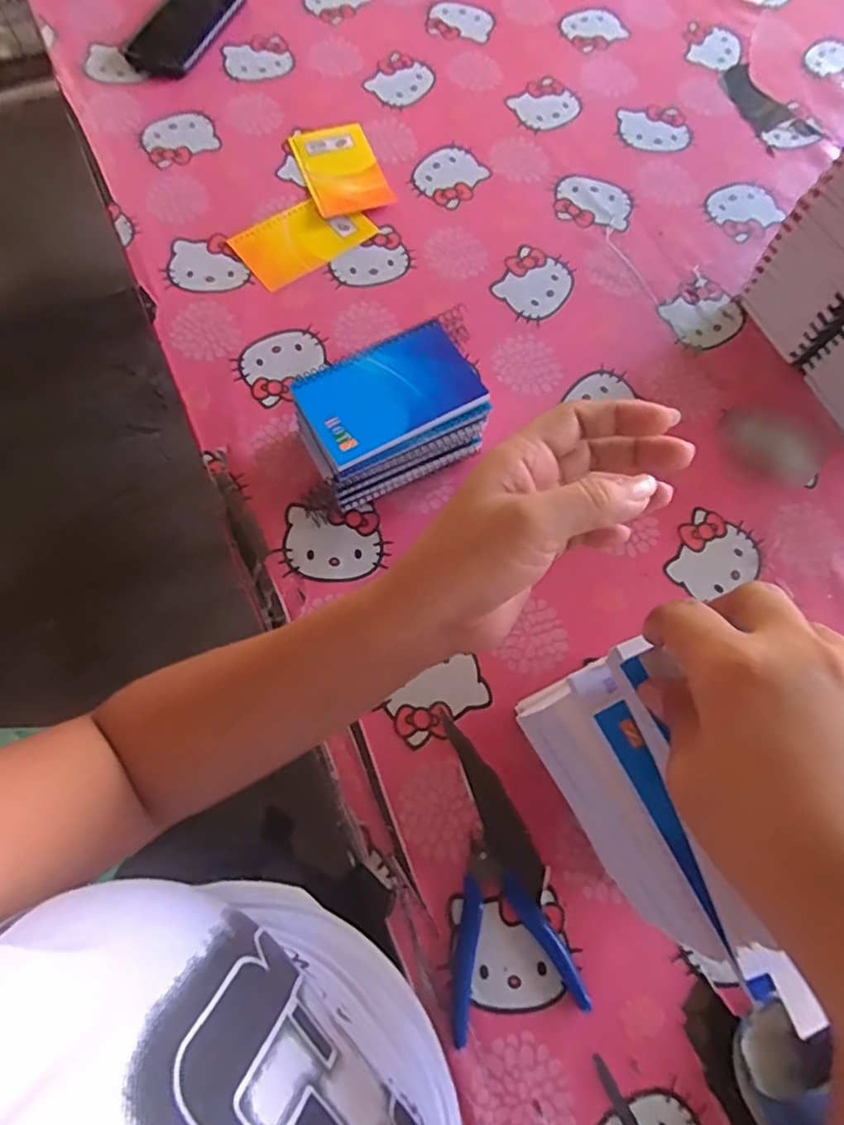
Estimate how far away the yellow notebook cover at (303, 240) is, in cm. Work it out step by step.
Endpoints: (252, 275), (365, 216)
Physical size ≈ 12.7 cm
Apparent size = √((365 - 252)² + (275 - 216)²) = 127 px
Focal length ≈ 620 px
Depth = focal length · physical size / apparent size = 620 · 12.7 / 127 = 62.0 cm
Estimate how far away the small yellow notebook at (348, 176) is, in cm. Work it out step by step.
Endpoints: (321, 129), (360, 213)
Physical size ≈ 9.7 cm
Apparent size = √((360 - 321)² + (213 - 129)²) = 93 px
Depth = focal length · physical size / apparent size = 620 · 9.7 / 93 = 64.7 cm
